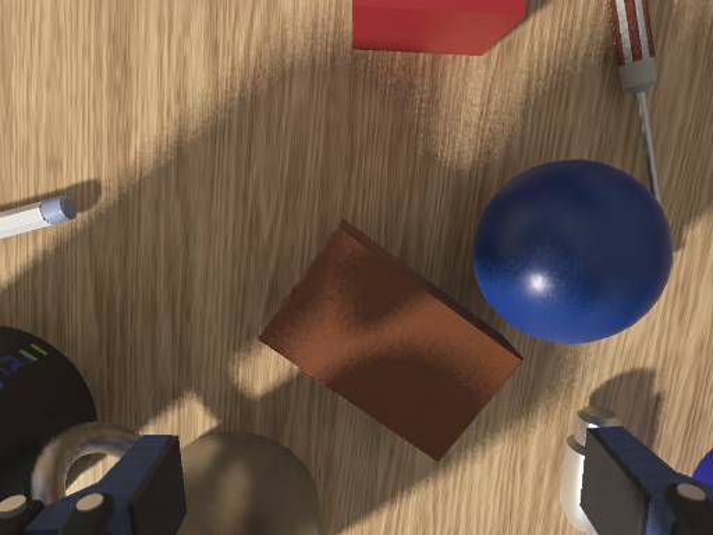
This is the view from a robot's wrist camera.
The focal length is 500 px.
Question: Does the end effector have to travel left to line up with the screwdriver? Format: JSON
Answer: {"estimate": false}

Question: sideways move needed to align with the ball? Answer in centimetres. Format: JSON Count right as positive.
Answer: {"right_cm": 4.9}

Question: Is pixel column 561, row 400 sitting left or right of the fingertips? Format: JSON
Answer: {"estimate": "right"}

